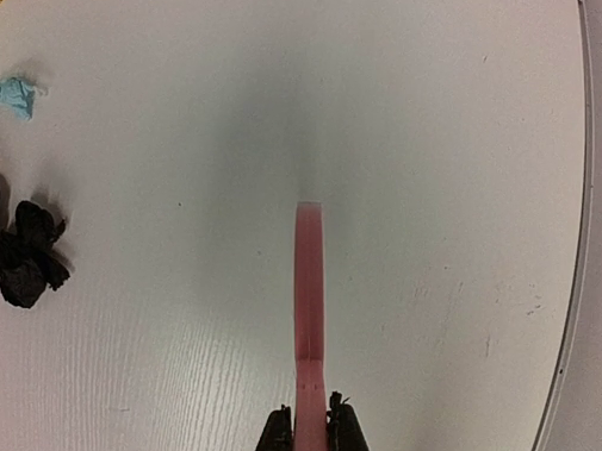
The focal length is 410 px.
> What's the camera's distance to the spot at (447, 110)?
approximately 324 mm
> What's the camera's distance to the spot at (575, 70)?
approximately 356 mm
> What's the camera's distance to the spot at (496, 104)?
approximately 333 mm
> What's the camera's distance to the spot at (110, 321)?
approximately 272 mm
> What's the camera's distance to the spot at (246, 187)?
approximately 294 mm
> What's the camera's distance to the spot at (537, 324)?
approximately 326 mm
